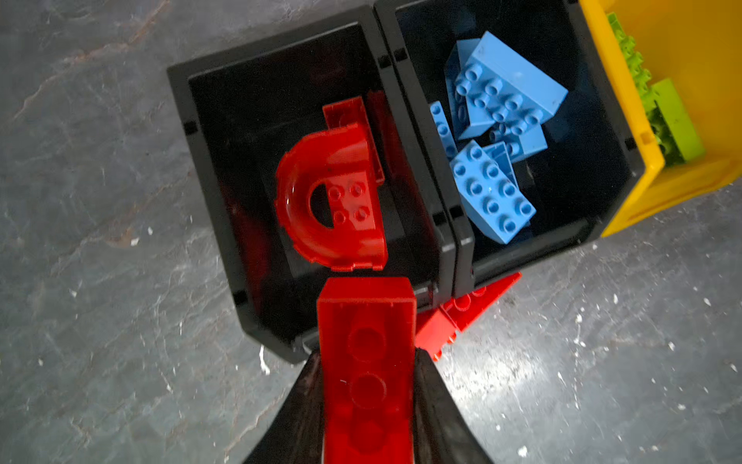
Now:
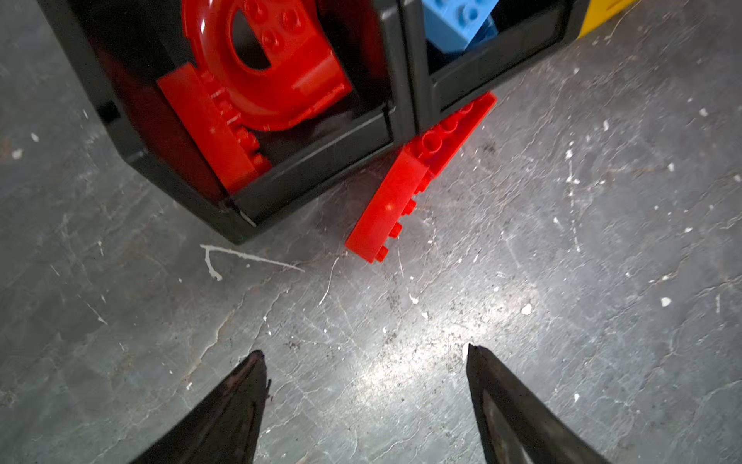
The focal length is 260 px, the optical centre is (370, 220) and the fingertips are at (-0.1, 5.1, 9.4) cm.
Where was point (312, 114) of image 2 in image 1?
[362, 267]
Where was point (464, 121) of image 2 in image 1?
[492, 288]
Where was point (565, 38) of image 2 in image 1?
[587, 240]
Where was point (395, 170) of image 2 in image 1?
[429, 326]
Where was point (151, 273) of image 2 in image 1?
[215, 357]
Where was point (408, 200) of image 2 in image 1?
[437, 351]
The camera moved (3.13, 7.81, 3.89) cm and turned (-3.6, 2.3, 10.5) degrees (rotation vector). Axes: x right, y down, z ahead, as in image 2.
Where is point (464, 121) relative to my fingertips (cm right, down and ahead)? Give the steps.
Match in image 1: (492, 288)
Lens distortion: small, but non-square pixels can throw off triangulation
Depth ~ 16.6 cm
Right of the camera ~ 6.0 cm
Down from the camera ~ -5.8 cm
From the fingertips = (right, down, depth) - fingertips = (6.0, -5.8, 16.6) - (-0.1, 5.1, 9.4) = (6.1, -10.9, 7.2) cm
If I closed now, would that point be between the fingertips? no
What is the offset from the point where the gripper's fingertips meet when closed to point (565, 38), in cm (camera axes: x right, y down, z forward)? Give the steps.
Match in image 1: (587, 240)
Lens distortion: small, but non-square pixels can throw off triangulation
Depth ~ 15.8 cm
Right of the camera ~ 11.9 cm
Down from the camera ~ -10.3 cm
From the fingertips = (right, down, depth) - fingertips = (11.9, -10.3, 15.8) - (-0.1, 5.1, 9.4) = (12.0, -15.4, 6.4) cm
If I closed now, would that point be between the fingertips? no
